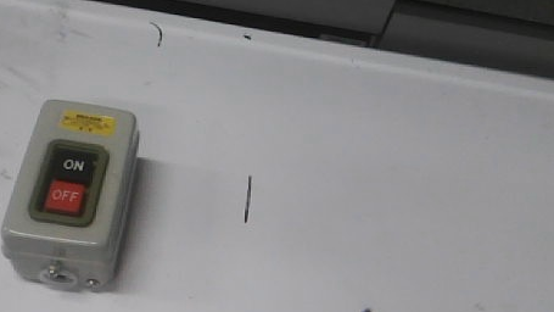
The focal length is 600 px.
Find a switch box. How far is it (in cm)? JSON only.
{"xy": [67, 212], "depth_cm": 30.8}
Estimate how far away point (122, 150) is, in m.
0.337
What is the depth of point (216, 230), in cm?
37.7
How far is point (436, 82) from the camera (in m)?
0.476
